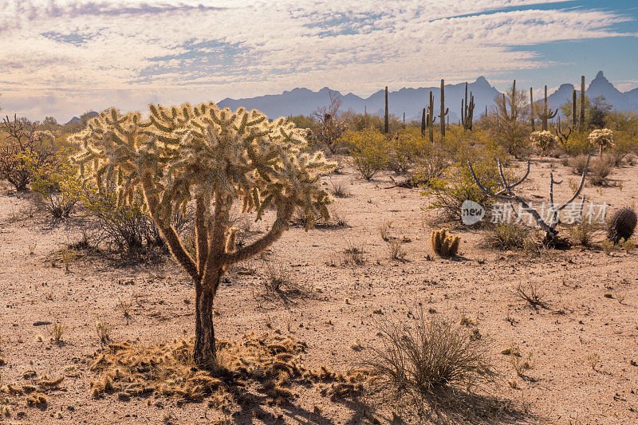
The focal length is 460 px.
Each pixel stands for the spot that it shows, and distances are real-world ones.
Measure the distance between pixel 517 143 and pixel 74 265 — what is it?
83.6 ft

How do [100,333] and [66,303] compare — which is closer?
[100,333]

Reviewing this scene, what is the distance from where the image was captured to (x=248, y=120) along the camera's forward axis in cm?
404

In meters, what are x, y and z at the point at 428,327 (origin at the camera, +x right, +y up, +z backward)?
(1.33, -1.39, -5.62)

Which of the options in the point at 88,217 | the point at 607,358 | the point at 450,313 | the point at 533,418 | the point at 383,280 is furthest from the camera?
the point at 88,217

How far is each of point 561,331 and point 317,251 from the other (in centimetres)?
475

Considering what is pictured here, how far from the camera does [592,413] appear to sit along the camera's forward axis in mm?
4062

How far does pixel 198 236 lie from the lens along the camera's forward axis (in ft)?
15.3

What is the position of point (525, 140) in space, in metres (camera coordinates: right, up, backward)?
(12.47, 4.33, -27.91)

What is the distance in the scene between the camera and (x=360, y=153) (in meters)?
20.9

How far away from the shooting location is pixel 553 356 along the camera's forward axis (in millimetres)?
5133

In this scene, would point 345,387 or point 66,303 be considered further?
point 66,303

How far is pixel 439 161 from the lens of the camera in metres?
16.3

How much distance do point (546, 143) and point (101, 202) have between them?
2494cm

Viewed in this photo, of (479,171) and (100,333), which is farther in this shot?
(479,171)

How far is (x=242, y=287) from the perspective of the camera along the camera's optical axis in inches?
287

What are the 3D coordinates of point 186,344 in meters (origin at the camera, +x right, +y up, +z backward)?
(-1.46, -1.46, -5.10)

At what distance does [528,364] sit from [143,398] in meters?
3.86

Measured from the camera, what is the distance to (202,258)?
476 centimetres

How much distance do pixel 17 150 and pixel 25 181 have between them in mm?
2238

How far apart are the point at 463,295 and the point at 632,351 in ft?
7.38

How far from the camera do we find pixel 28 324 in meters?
5.82

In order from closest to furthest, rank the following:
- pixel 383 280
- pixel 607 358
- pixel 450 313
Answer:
1. pixel 607 358
2. pixel 450 313
3. pixel 383 280
